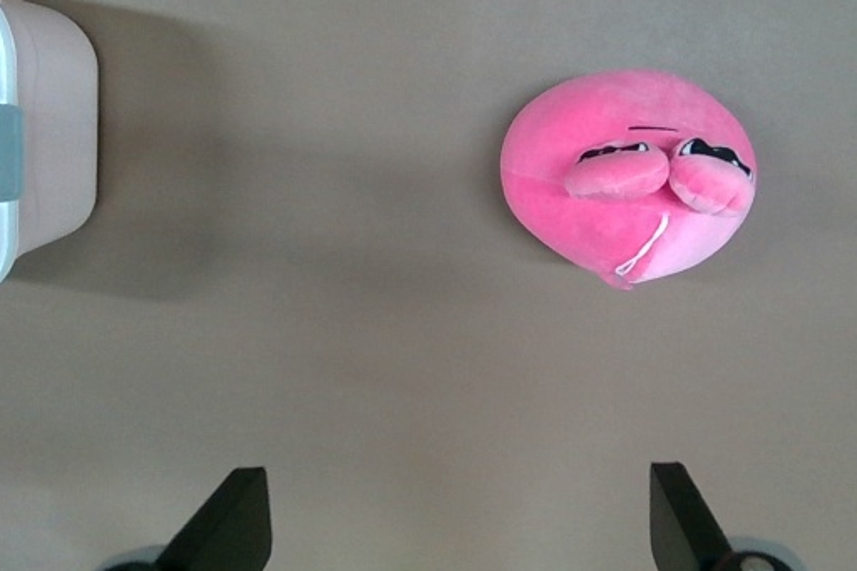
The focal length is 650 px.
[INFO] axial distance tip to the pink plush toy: 230mm
